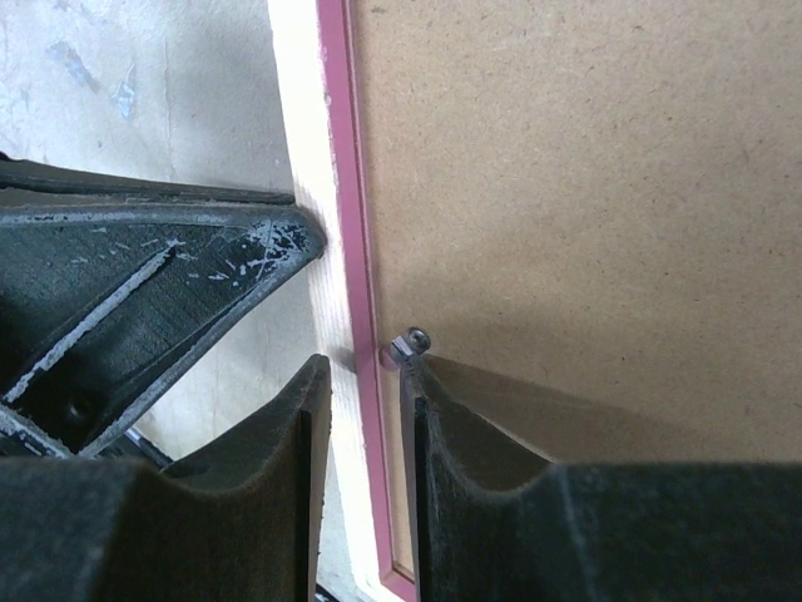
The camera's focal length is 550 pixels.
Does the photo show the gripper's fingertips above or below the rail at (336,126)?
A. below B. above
A.
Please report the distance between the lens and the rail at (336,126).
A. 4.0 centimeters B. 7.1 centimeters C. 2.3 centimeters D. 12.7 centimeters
D.
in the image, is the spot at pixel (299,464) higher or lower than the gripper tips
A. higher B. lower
B.
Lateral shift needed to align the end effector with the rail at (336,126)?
0.6 centimeters to the left
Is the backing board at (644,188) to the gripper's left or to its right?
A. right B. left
A.
